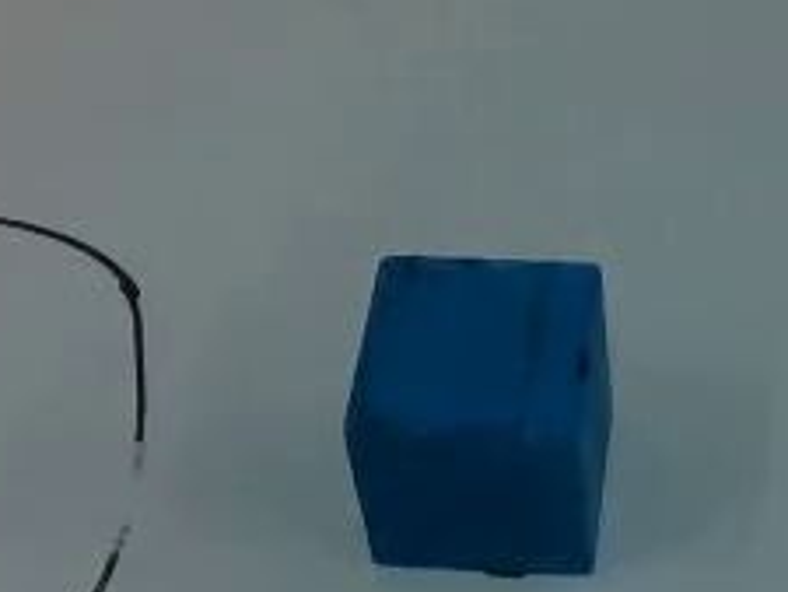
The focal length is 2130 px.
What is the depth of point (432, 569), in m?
0.47
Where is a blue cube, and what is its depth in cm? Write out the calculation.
Pixel: (478, 387)
Edges: (473, 568), (486, 260)
Size in pixels = √((486 - 473)² + (568 - 260)²) = 308 px
True size ≈ 6.7 cm
Depth = focal length × true size / size in pixels = 2130 × 6.7 / 308 = 46.3 cm
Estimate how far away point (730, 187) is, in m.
0.55
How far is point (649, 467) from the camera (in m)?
0.49
